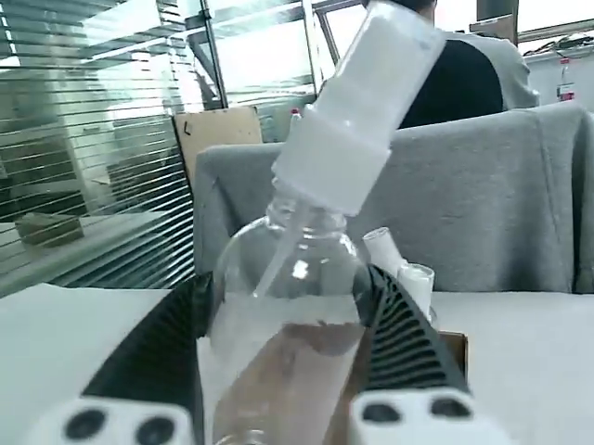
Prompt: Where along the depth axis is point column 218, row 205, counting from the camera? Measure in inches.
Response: 22.1 in

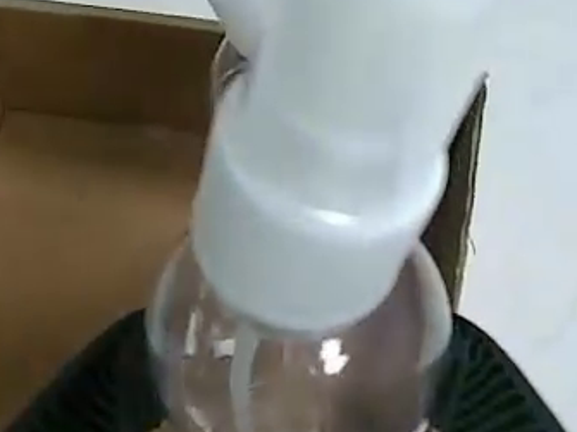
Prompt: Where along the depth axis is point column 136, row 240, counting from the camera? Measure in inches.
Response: 9.2 in

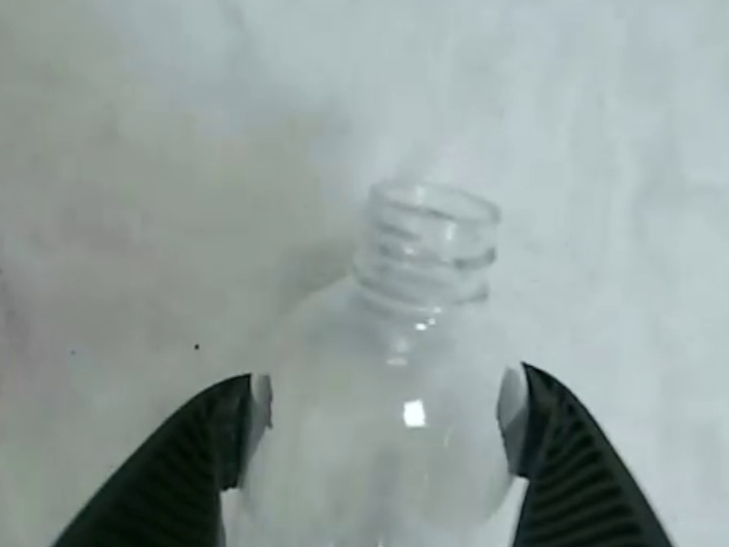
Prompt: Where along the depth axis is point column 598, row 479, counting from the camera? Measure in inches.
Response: 4.0 in

